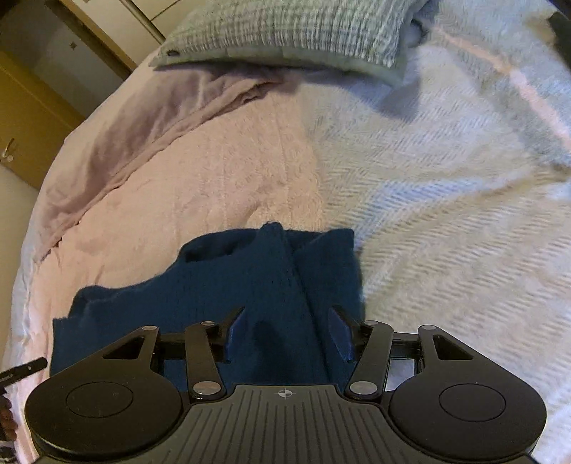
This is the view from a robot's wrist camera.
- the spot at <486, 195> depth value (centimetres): 16
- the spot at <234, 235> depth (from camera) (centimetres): 22
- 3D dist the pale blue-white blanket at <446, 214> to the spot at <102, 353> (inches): 8
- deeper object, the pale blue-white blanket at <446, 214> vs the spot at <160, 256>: spot at <160, 256>
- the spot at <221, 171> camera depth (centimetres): 30
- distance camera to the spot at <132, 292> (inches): 9
